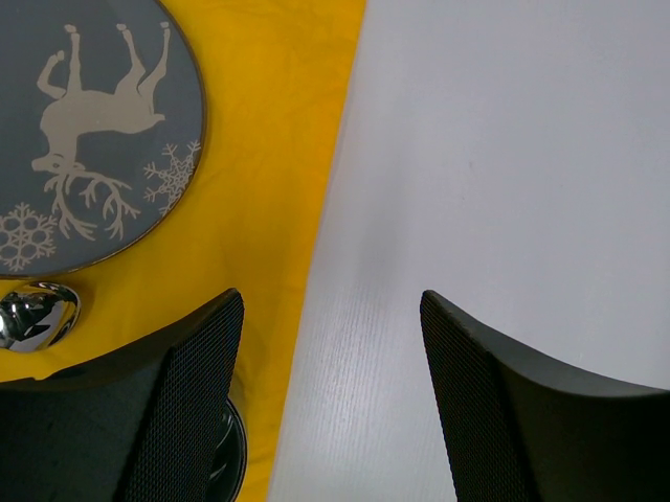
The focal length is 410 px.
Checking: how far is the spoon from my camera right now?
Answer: 23.6 cm
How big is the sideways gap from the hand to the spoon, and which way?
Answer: 17.0 cm left
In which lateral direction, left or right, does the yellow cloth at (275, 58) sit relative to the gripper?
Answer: left
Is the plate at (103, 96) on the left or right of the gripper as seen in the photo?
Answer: left
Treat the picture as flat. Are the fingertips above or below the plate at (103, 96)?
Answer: below
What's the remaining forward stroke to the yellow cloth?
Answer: 21.0 cm
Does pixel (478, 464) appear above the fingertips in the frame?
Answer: no
